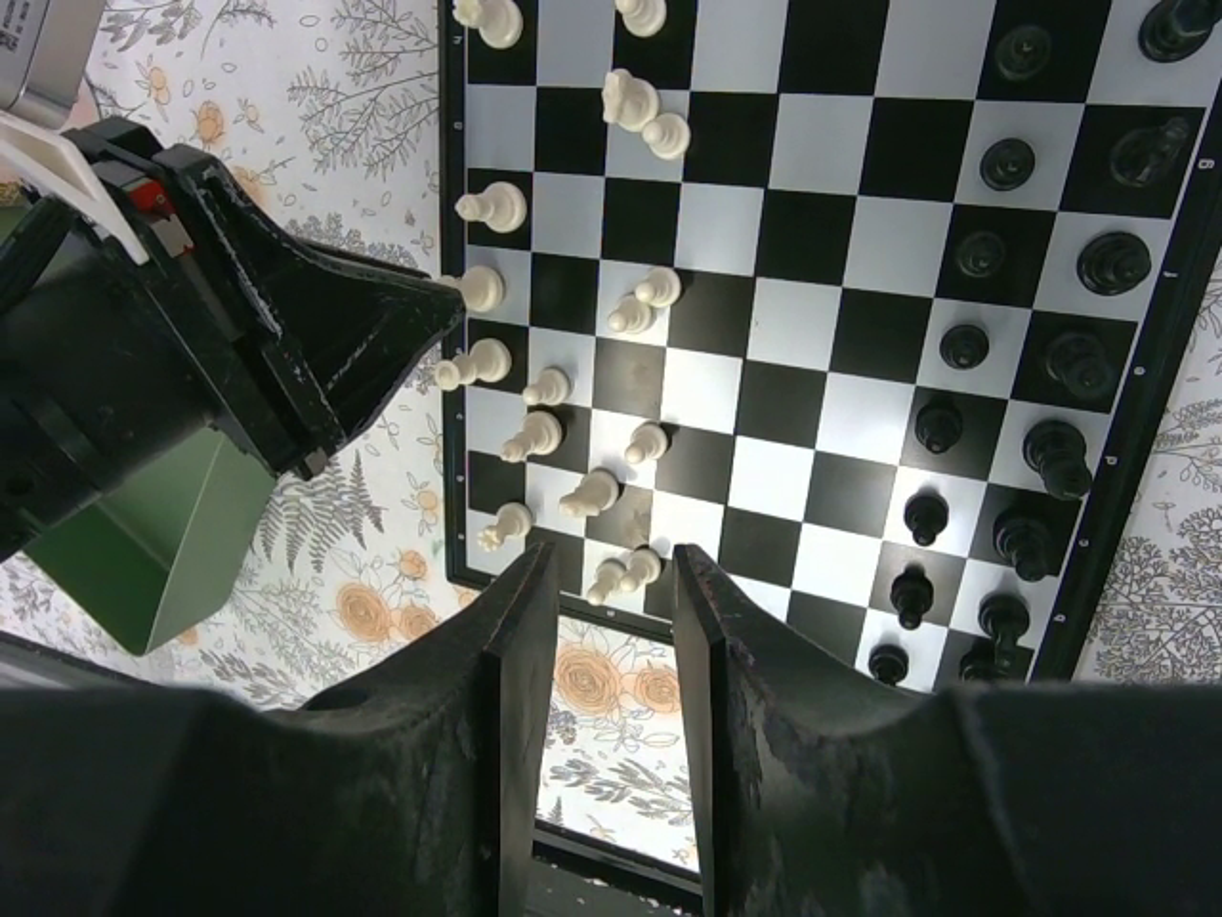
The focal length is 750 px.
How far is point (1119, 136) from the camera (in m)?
0.23
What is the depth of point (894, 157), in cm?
25.2
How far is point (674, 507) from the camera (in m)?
0.33
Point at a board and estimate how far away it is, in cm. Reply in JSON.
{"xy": [816, 211], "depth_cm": 26.7}
